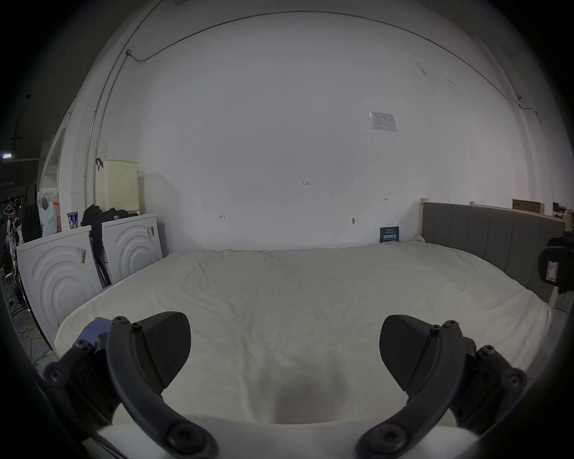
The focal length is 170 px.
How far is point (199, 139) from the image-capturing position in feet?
3.757

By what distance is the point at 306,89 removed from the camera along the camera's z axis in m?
1.022

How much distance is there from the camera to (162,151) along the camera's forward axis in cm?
118.0

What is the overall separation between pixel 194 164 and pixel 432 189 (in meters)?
2.004

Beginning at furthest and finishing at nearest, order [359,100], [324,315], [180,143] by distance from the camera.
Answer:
1. [180,143]
2. [359,100]
3. [324,315]

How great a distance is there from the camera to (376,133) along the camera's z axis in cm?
105.7

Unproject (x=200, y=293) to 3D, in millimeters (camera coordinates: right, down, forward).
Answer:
(-342, 247, 585)

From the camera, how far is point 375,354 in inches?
11.19

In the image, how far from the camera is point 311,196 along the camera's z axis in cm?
117.5

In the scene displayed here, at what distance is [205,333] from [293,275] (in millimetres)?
454

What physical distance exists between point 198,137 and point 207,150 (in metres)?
0.173

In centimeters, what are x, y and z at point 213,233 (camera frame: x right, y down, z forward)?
(-57.9, 2.3, 126.7)

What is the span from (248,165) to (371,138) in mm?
945

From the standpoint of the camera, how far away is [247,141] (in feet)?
3.717

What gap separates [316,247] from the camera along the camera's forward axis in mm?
1231

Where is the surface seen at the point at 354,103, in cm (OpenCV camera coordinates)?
(52.6, -99.3, 102.0)

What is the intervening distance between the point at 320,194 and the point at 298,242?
14.67 inches

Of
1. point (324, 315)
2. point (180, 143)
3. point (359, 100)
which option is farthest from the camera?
point (180, 143)

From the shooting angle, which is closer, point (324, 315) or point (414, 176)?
point (324, 315)

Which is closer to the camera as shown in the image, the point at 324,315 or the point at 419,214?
the point at 324,315

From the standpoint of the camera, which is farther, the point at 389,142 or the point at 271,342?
the point at 389,142

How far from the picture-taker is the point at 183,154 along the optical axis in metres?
1.175

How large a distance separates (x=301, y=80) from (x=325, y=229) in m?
1.212
